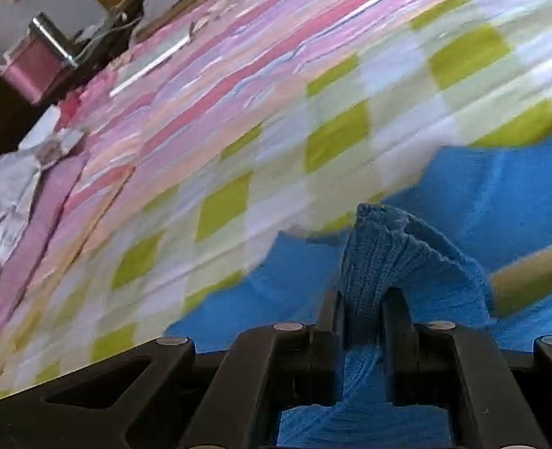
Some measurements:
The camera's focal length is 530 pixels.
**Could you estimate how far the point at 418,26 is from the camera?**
42.6 centimeters.

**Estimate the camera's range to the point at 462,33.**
37.2 centimeters.

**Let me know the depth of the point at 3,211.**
78.2 centimeters.

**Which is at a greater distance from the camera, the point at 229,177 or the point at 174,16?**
The point at 174,16.

